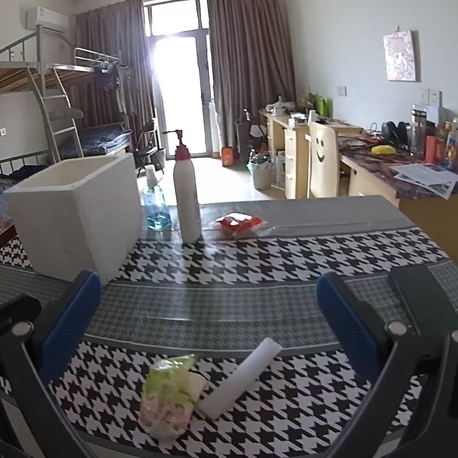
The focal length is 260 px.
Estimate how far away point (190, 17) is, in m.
3.33
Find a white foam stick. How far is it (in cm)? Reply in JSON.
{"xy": [241, 376], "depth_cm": 20.8}
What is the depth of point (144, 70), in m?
3.50
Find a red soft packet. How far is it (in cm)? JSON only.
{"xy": [239, 226], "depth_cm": 46.0}
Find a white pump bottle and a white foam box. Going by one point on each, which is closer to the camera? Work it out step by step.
White pump bottle: at (187, 194), depth ≈ 43.2 cm
White foam box: at (81, 210), depth ≈ 30.9 cm
Compare the depths: 30.9 < 43.2
Answer: white foam box
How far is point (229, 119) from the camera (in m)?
3.70
